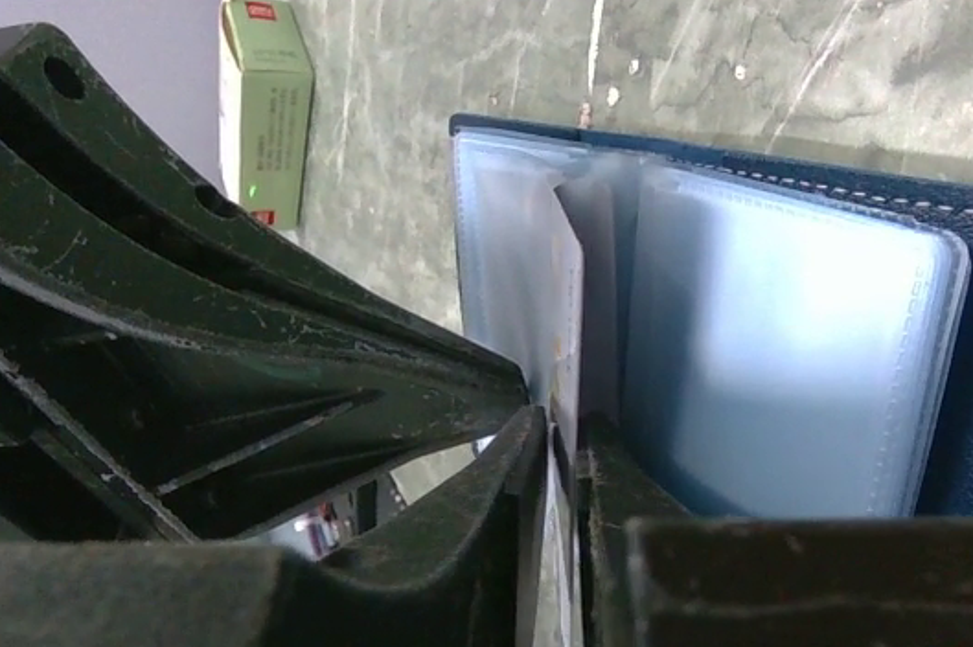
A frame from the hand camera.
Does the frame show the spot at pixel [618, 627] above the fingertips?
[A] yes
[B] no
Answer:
[B] no
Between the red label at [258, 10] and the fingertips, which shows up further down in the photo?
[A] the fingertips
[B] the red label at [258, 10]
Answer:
[A] the fingertips
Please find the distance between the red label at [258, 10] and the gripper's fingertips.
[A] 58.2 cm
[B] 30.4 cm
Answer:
[B] 30.4 cm
